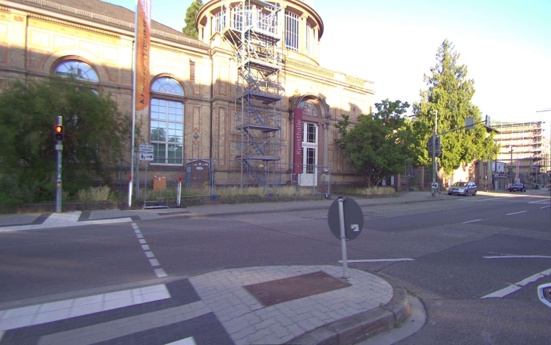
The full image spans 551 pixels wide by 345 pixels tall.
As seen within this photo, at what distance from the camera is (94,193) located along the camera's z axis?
12.0m

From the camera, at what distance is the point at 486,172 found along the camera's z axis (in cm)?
5161

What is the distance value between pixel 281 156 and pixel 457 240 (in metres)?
16.1

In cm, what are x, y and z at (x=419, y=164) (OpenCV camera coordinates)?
(1757, -127, 3496)

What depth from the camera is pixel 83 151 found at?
14.1 meters

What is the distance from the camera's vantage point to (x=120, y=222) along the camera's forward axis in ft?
29.8

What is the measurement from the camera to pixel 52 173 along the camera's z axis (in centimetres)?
1093

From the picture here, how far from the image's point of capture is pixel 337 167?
2568 centimetres

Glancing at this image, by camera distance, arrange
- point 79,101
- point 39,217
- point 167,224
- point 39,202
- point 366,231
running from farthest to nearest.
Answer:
point 79,101
point 39,202
point 39,217
point 167,224
point 366,231

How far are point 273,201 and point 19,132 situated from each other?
11.5m

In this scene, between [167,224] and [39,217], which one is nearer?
[167,224]

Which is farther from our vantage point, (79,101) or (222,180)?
(222,180)

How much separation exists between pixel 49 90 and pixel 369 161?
2045 centimetres

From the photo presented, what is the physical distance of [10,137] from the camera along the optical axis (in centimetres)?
1043

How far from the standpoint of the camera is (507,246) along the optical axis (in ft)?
20.7

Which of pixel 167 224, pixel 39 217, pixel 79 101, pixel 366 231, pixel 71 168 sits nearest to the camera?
pixel 366 231

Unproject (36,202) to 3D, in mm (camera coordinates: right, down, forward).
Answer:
(-9026, 1004, 10567)

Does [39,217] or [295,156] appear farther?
[295,156]

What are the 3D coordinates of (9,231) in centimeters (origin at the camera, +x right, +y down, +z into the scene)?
(-719, 147, 757)

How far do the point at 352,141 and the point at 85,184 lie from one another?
17574 millimetres

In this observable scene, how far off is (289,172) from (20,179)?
15.6 m

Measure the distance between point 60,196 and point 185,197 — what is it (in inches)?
191

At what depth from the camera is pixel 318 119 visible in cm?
2445
